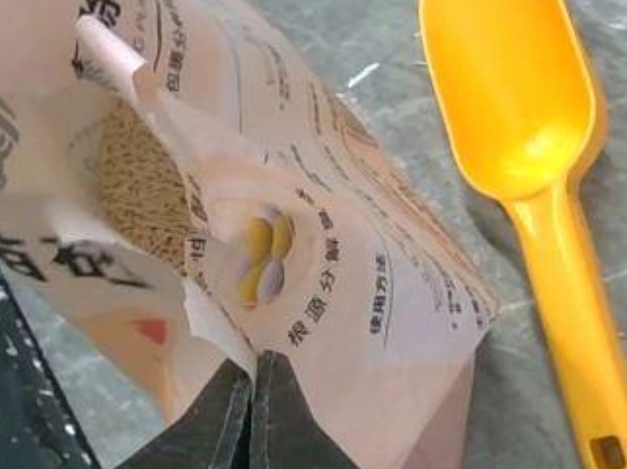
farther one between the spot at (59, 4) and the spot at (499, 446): spot at (499, 446)
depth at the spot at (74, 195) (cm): 14.0
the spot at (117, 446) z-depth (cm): 33.7
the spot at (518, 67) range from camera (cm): 31.0
